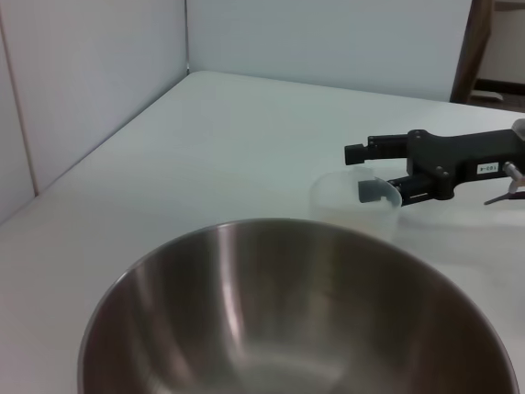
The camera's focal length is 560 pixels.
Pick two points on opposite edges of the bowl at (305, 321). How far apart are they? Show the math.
Physical span ≈ 20.9 cm
Edge pixels: (97, 306), (475, 306)
Span in pixels = 475 - 97 = 378 px
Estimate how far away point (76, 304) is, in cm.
44.5
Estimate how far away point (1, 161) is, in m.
0.52
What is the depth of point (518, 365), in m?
0.39
